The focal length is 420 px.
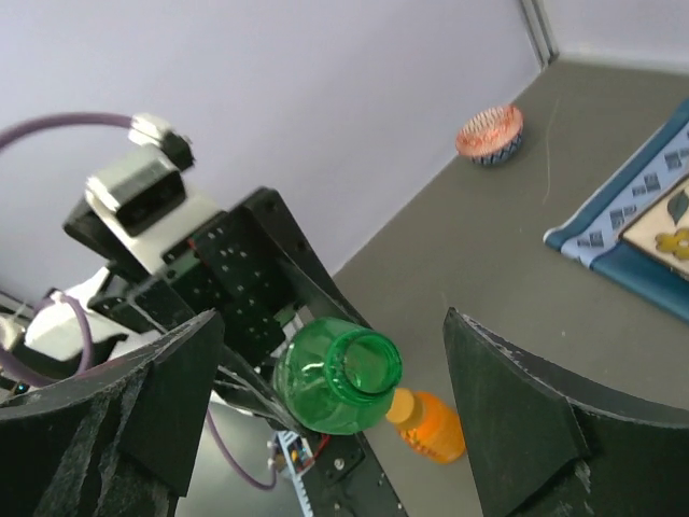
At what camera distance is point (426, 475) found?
511mm

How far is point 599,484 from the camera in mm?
63

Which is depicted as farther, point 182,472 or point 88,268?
point 88,268

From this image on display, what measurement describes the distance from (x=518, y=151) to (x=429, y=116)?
7.55 inches

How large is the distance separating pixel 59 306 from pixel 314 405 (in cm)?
38.8

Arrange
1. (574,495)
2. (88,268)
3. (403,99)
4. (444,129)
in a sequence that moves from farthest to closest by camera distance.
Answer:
(444,129)
(403,99)
(88,268)
(574,495)

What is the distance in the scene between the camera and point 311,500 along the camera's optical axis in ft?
1.90

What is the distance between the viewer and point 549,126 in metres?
0.72

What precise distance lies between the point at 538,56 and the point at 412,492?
84.2 cm

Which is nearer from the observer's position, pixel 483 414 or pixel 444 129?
pixel 483 414

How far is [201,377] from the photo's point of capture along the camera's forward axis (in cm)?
12.6

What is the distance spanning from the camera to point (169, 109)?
0.65 metres

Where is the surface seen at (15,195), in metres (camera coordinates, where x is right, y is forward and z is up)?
(-0.488, 0.619, 0.099)

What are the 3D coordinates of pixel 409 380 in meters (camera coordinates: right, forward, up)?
(0.093, 0.601, -0.169)

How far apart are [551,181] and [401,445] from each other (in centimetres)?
45.2

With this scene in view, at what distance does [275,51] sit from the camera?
666mm

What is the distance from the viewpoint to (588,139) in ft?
2.14

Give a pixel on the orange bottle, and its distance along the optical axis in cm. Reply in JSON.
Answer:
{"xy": [431, 425], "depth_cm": 45.5}
